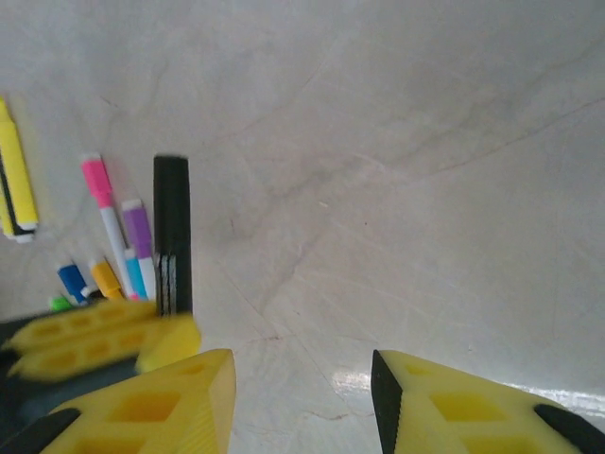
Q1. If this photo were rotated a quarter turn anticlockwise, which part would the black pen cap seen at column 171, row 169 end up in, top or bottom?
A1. bottom

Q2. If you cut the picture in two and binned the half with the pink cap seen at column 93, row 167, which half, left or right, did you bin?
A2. left

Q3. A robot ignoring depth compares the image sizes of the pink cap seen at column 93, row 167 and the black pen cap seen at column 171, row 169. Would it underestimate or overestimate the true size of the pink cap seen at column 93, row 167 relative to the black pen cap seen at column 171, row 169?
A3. underestimate

